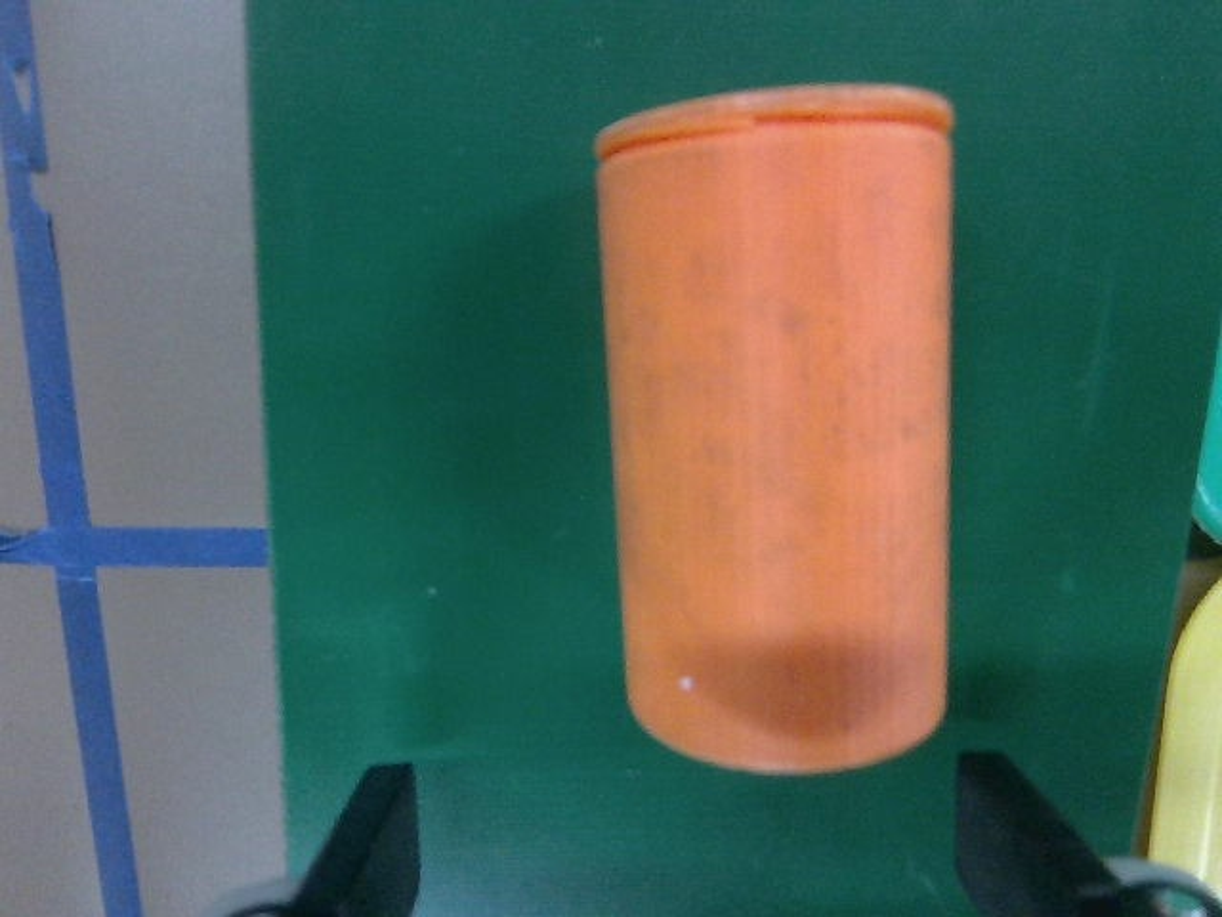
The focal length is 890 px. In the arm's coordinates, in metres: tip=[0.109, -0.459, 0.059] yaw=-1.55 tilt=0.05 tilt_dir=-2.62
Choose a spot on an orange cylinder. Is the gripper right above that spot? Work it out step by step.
Orange cylinder: pixel (774, 220)
Where the gripper would land: (680, 778)
Error right in the image ≈ 0.008 m
Error up in the image ≈ 0.094 m
Image right, in the arm's axes = (cos(yaw), sin(yaw)) = (cos(-1.55), sin(-1.55)) = (0.021, -1.000)
Image up, in the arm's axes = (-sin(yaw), cos(yaw)) = (1.000, 0.021)
Move = error right · image right + error up · image up = 0.008 · (0.021, -1.000) + 0.094 · (1.000, 0.021) = (0.094, -0.006) m
New position = tip + move = (0.109, -0.459) + (0.094, -0.006) = (0.203, -0.465) m
Length of the move = √(0.094² + (-0.006)²) = 0.094 m
Lined up (within 0.02 m)? 0.094 ≥ 0.02, so no
